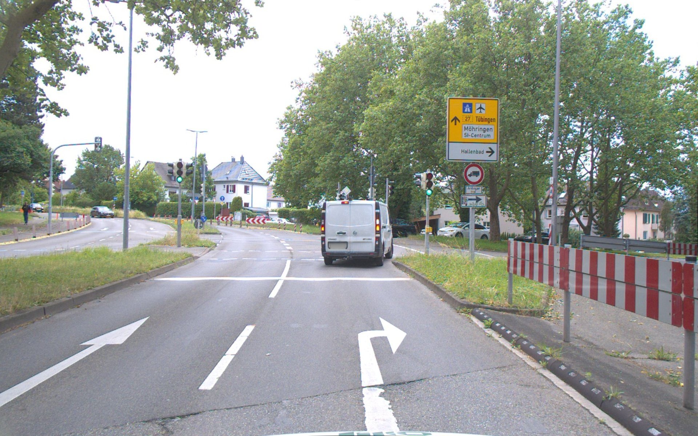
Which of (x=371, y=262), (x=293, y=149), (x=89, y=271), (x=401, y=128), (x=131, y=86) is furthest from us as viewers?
(x=293, y=149)

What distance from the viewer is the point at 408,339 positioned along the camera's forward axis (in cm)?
752

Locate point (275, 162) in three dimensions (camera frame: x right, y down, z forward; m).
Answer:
(-9.16, -5.75, 67.52)

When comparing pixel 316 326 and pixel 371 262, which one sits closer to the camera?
pixel 316 326

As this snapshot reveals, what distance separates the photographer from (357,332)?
7.88 m

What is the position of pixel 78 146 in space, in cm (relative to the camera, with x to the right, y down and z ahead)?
(-1802, -419, 3829)

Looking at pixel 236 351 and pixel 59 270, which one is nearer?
pixel 236 351

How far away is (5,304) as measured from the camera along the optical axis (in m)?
8.49

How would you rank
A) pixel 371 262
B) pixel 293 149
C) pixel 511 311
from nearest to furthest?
pixel 511 311, pixel 371 262, pixel 293 149

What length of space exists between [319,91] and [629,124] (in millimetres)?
29853

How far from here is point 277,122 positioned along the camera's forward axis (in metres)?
66.4

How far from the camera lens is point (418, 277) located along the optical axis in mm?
14472

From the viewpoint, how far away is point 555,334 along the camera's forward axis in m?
7.63

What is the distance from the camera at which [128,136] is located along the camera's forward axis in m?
19.5

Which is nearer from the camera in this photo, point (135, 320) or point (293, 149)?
point (135, 320)

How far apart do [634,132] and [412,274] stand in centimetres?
2825

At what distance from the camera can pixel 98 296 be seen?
10.9m

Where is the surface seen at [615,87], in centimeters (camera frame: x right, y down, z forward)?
(1784, -833, 4022)

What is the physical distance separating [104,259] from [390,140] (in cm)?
2354

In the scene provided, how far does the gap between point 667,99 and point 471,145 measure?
36.2m

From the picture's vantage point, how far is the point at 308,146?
58616 mm

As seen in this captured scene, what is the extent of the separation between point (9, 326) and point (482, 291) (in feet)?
23.8

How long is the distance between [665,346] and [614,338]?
688 mm
